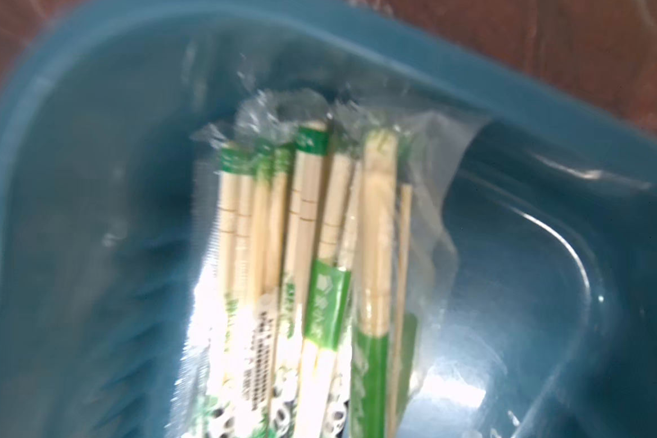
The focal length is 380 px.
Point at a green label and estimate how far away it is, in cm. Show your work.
Pixel: (331, 279)
Edges: (319, 346), (332, 266)
Size in the image = √((332 − 319)² + (346 − 266)²) = 81 px
True size ≈ 2.7 cm
Depth = focal length × true size ÷ size in the image = 380 × 2.7 ÷ 81 = 12.7 cm
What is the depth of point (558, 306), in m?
0.123
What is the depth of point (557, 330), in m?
0.125
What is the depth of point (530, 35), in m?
0.108
